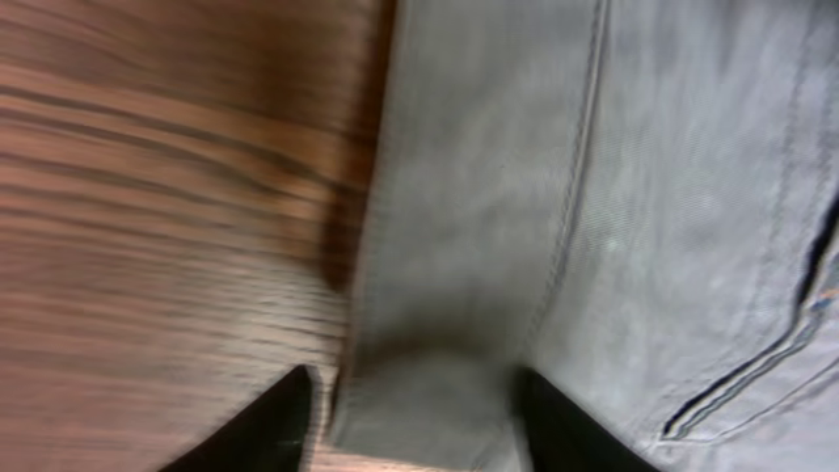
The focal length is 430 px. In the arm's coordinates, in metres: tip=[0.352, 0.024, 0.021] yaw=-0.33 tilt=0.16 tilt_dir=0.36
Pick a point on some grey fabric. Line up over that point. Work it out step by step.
Grey fabric: pixel (607, 176)
Where the gripper would land: (405, 320)
Offset right in the image ≈ 0.055 m
Offset up in the image ≈ 0.041 m
Image right, in the arm's axes = (cos(yaw), sin(yaw)) = (cos(-0.33), sin(-0.33)) = (0.946, -0.324)
Image up, in the arm's axes = (-sin(yaw), cos(yaw)) = (0.324, 0.946)
Move = offset right × image right + offset up × image up = 0.055 × (0.946, -0.324) + 0.041 × (0.324, 0.946) = (0.065, 0.021) m
Target = tip + move = (0.352, 0.024) + (0.065, 0.021) = (0.417, 0.045) m
Distance to move = √(0.065² + 0.021²) = 0.068 m
Lined up to begin with (within 0.02 m)? 0.068 ≥ 0.02, so no
